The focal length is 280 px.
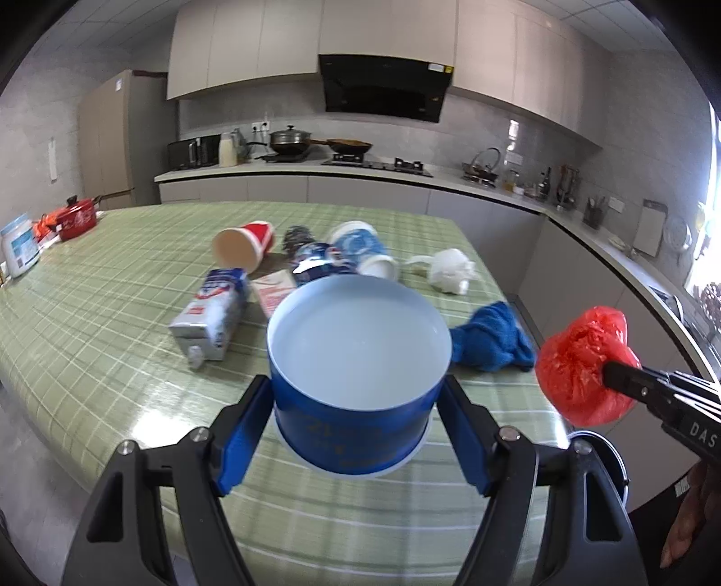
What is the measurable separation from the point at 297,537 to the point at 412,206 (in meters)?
1.746

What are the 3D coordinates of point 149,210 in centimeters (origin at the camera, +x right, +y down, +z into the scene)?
(-61.0, -29.3, 62.5)

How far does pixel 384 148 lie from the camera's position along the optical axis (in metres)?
1.891

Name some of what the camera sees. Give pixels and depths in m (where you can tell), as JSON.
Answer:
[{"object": "white wad", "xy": [449, 269], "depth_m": 0.336}, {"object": "red pot", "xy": [77, 218]}, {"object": "white jar", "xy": [18, 250]}, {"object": "blue paper bowl", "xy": [358, 342], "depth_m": 0.101}, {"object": "milk carton", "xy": [211, 316], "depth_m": 0.212}, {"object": "red cup", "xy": [245, 246], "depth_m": 0.324}]

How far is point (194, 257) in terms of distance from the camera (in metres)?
0.387

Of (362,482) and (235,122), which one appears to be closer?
(362,482)

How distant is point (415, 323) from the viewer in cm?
10.8

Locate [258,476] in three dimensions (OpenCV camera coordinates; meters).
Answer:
(-0.062, 0.110, 0.149)

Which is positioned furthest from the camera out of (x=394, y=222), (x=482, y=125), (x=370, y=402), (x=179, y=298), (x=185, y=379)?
(x=482, y=125)

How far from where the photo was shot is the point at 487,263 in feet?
5.885

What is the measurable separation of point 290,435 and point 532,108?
2221 millimetres

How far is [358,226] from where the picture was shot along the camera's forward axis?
343 millimetres

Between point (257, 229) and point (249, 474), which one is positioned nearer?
point (249, 474)

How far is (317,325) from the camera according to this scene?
10.6 cm

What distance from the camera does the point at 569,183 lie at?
5.278 feet

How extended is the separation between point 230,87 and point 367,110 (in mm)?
1122

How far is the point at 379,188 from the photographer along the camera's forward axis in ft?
5.191

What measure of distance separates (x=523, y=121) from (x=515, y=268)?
1.269 m
